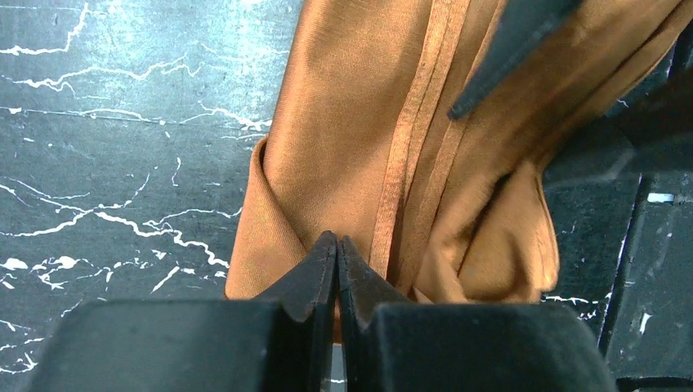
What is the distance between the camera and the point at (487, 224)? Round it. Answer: Maybe 16 centimeters.
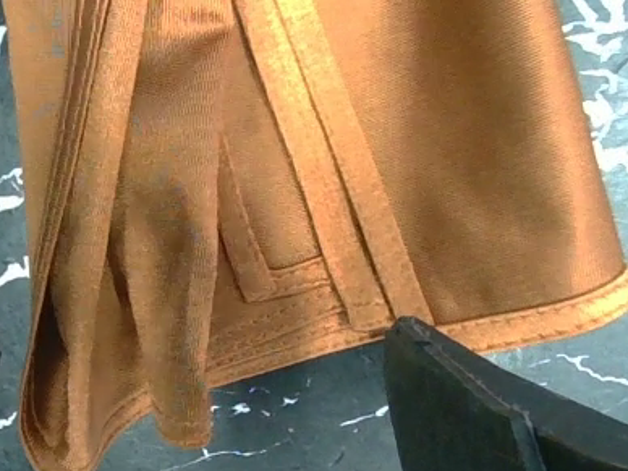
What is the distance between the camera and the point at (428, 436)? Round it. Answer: Maybe 12 centimeters.
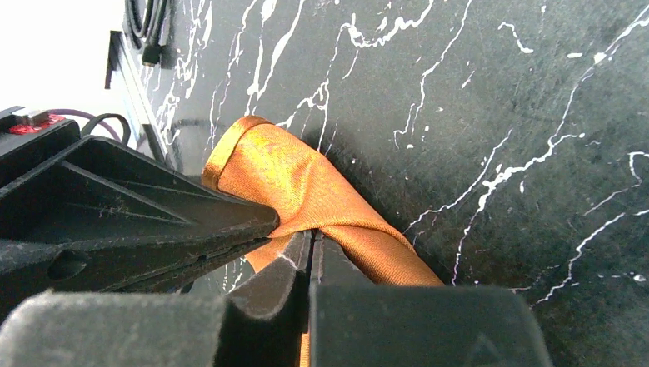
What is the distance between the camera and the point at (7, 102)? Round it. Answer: Maybe 50 centimeters.
